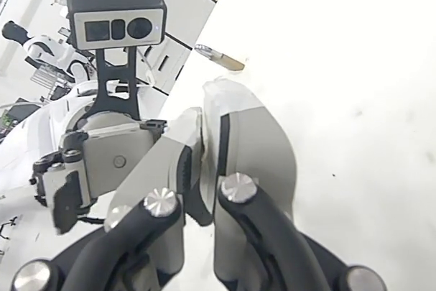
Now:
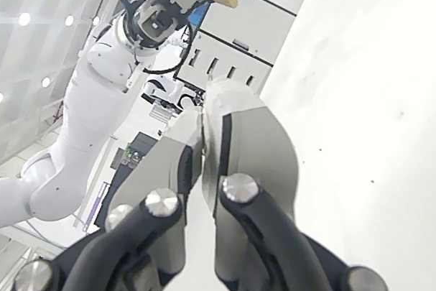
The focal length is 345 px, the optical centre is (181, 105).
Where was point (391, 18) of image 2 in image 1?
[336, 17]
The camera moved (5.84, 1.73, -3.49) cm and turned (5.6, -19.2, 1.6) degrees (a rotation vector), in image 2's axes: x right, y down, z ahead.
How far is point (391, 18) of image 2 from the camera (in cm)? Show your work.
Match in image 1: (336, 17)
Lens distortion: small
Without the rotation = (336, 17) rotated by (-5.6, 19.2, -1.6) degrees = (498, 28)
Parallax in x = 498 - 391 = 107 px
Pixels from centre = 498 - 181 = 317 px
Depth = (focal length * move right - pixels from centre * move ahead) / parallax = (345 * 5.84 - 317 * (-3.49)) / 107 = (2014.8 - (-1106.33)) / 107 = 3121.13 / 107 = 29.2 cm
